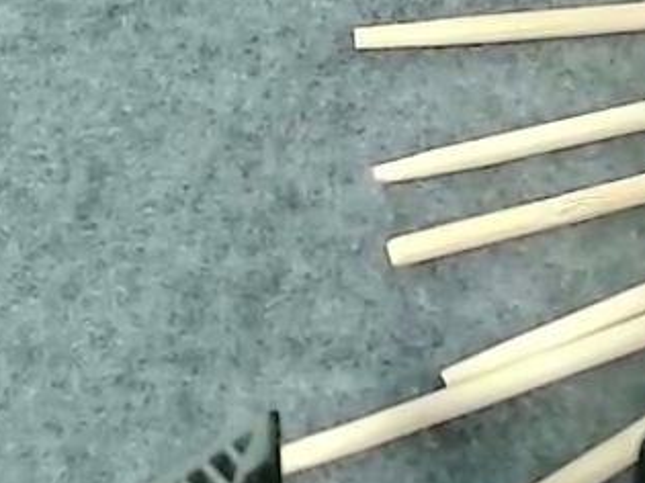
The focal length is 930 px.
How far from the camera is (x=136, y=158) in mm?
172

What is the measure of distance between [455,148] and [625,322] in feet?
0.14

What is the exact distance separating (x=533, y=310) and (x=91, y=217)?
0.265ft

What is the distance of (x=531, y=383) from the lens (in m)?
0.16

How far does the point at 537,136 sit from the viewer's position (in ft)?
0.55

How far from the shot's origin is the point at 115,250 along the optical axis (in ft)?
0.55

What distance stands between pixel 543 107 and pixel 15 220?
9.9 cm

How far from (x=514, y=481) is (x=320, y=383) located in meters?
0.04

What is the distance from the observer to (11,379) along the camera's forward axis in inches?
6.47

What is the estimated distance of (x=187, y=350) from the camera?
6.44 inches

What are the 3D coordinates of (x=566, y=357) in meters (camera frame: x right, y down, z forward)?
(0.042, 0.020, 0.158)

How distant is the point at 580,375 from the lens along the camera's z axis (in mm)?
158

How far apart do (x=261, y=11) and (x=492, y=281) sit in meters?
0.07

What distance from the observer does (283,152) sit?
0.562 feet

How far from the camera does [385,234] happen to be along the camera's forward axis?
16.7cm

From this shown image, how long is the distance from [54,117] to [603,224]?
0.335ft

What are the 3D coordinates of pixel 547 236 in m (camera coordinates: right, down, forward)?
(0.041, -0.001, 0.166)

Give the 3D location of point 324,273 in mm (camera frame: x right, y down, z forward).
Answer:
(0, 6, 166)
